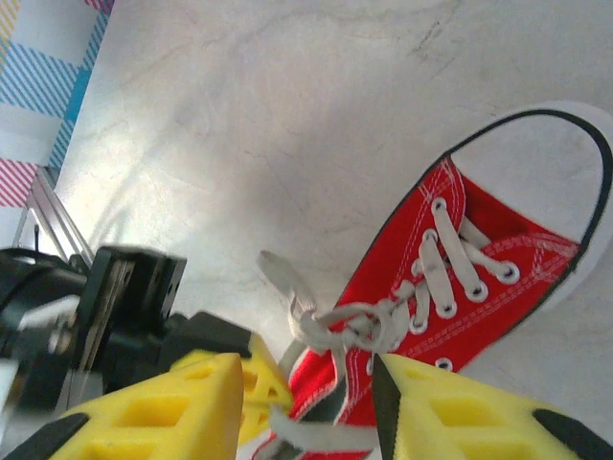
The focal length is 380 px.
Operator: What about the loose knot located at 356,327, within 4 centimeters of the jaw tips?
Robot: no
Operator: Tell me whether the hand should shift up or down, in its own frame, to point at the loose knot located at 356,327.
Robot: down
